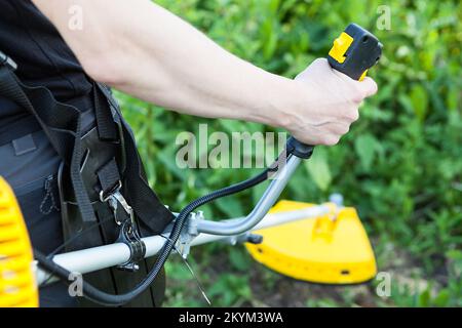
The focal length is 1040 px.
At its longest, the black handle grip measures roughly 0.2 meters.
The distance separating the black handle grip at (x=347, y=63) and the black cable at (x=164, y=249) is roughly 0.4 meters.
